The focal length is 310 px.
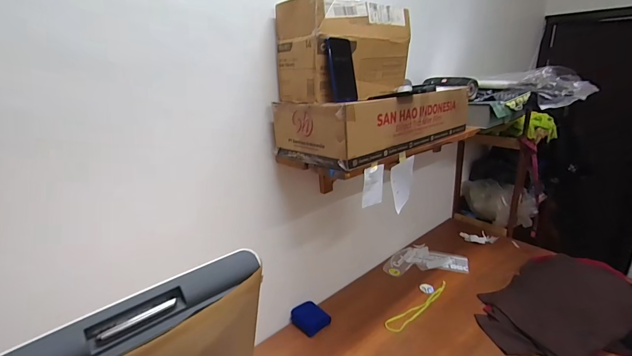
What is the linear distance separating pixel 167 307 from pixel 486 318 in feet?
3.611

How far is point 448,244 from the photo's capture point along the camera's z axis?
1607 millimetres

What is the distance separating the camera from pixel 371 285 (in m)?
1.390

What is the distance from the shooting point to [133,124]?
701mm

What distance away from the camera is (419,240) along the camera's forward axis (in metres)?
1.643

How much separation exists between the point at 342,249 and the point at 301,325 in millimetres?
367

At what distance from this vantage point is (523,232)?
1.652 m

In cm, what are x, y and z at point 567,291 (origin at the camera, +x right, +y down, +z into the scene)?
(90.9, 40.8, 110.7)

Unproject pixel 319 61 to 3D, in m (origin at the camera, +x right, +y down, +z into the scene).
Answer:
(0.010, -0.284, 0.756)

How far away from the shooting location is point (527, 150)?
152.3 cm

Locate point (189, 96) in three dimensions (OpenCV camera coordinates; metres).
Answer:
(-0.303, -0.194, 0.748)

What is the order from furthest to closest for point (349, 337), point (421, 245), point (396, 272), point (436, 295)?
point (421, 245)
point (396, 272)
point (436, 295)
point (349, 337)

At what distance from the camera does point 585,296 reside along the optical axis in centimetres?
108.9

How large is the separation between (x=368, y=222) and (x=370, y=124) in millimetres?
784

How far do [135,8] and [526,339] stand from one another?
1.450m

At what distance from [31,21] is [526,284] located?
1610 millimetres

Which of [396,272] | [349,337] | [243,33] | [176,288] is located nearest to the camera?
[176,288]

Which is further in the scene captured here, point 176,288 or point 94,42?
point 94,42

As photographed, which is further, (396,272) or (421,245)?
(421,245)

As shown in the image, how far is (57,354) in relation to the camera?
0.416m

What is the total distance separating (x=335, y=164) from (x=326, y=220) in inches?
23.18

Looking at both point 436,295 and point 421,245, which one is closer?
point 436,295

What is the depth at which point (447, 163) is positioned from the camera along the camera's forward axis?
177.1 cm
